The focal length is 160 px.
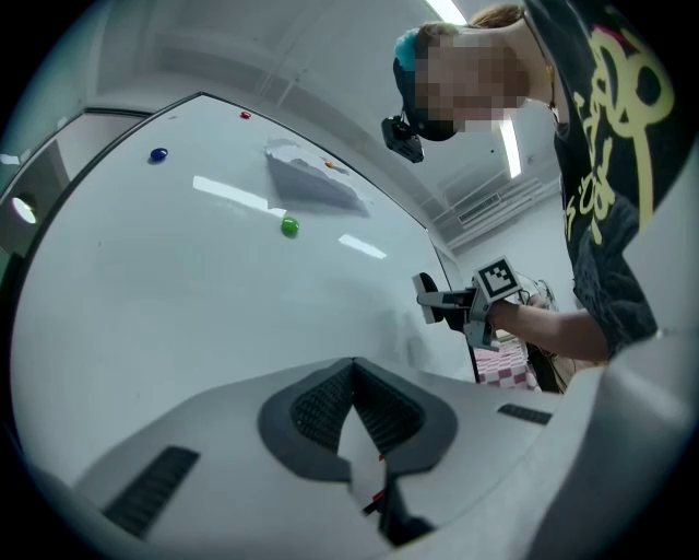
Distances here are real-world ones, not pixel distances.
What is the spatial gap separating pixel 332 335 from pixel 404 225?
57.5cm

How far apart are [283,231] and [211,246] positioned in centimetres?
10.6

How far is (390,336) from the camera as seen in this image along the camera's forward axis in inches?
12.14

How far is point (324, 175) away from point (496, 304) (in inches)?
15.89

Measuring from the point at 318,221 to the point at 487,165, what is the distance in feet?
12.048

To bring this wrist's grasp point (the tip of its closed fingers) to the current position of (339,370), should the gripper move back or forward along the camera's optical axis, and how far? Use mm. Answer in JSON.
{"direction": "back", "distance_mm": 19}

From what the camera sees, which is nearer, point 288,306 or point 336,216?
point 288,306

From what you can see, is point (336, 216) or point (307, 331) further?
point (336, 216)

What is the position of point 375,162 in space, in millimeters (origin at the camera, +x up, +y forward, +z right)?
(1765, 2105, 354)

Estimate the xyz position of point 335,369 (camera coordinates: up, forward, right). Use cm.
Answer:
(-5.2, 9.2, -0.9)

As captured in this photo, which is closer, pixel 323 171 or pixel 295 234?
pixel 295 234

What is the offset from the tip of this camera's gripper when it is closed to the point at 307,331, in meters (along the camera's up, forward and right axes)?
(-0.010, 0.092, -0.063)

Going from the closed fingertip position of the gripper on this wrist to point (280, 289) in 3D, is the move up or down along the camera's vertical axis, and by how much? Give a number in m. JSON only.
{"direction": "up", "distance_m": 0.045}

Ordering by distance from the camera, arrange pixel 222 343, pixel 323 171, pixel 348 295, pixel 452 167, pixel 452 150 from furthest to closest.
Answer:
pixel 452 167 → pixel 452 150 → pixel 323 171 → pixel 348 295 → pixel 222 343

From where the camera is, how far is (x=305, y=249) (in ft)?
0.824

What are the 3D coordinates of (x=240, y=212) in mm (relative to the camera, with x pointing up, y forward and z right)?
(97, 196, -154)

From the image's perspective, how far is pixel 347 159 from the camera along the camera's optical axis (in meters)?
1.648

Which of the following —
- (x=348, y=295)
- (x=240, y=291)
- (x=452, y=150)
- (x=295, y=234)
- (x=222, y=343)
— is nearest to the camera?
(x=222, y=343)

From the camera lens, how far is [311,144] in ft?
1.350

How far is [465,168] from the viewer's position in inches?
86.23

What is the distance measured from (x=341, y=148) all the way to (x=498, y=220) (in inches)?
124.17

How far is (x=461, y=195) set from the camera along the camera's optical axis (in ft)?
8.891

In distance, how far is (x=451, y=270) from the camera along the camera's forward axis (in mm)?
2776

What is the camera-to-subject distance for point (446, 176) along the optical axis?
92.41 inches

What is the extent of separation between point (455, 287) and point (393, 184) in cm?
200.7

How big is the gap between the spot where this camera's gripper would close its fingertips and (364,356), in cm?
15.0

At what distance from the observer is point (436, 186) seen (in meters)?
2.532
